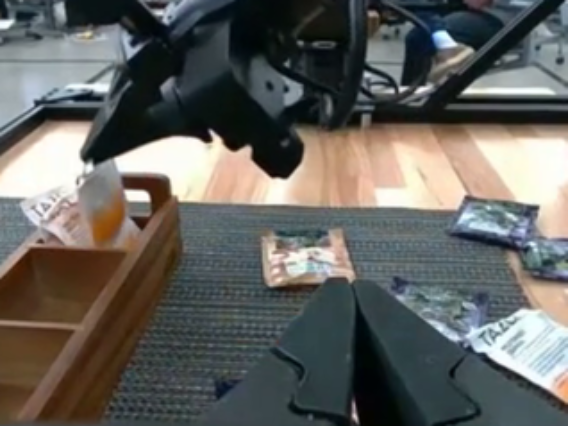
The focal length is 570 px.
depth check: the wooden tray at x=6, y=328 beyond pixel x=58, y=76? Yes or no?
No.
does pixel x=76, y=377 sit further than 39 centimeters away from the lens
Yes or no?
No.
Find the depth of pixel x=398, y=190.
55.3 centimeters.
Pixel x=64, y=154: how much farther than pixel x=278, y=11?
34.9 centimeters.
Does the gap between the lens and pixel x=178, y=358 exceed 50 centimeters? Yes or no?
No.
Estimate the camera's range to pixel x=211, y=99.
29.1 centimeters.
